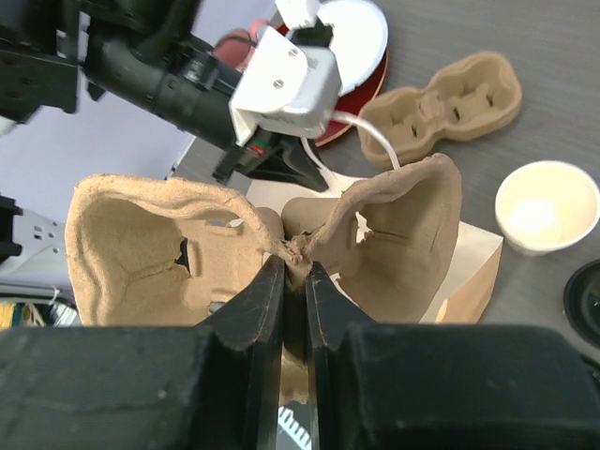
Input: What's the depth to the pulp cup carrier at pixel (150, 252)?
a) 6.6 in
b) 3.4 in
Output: a
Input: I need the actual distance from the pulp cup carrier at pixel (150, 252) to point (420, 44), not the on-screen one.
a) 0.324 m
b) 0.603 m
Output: b
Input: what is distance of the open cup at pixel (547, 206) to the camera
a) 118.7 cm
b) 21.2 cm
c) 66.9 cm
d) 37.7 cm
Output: d
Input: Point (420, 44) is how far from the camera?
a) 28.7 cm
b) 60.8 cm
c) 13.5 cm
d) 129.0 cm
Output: b
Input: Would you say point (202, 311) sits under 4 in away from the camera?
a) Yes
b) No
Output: b
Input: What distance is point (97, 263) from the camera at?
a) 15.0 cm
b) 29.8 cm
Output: a
